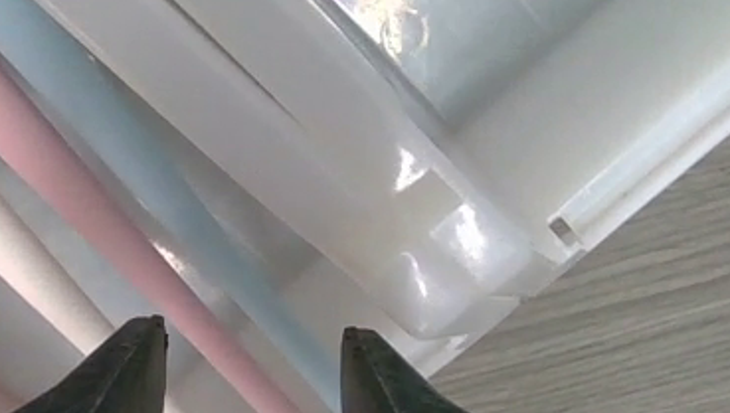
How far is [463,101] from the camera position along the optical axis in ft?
0.630

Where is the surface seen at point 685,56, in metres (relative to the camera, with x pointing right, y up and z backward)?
(0.055, 0.026, -0.158)

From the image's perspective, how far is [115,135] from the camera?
0.149m

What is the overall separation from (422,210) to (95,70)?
0.069 m

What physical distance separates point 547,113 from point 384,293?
0.069 metres

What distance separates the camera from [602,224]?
16.1 cm

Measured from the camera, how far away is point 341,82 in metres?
0.104

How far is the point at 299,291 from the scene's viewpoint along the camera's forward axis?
0.524 ft

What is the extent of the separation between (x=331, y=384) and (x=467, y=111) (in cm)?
7.1

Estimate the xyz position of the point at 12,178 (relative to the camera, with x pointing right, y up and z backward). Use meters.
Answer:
(-0.068, 0.005, -0.157)

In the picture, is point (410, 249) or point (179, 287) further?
point (179, 287)

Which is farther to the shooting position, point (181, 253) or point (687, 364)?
point (687, 364)

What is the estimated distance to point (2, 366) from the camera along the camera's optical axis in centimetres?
19.9

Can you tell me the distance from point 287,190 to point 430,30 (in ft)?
0.277

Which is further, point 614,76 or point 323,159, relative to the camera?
point 614,76

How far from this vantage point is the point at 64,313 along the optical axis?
0.159 meters

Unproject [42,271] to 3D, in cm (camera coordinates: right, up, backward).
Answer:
(-6.2, -1.3, -15.8)

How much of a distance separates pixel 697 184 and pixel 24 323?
16.4cm

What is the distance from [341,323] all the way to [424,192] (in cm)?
5.0

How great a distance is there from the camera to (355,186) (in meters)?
0.111

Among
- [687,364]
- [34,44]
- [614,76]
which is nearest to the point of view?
[34,44]

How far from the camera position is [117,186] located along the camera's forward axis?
15.2 centimetres

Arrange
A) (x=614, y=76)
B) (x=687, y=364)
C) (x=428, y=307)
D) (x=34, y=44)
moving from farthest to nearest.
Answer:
(x=687, y=364), (x=614, y=76), (x=34, y=44), (x=428, y=307)
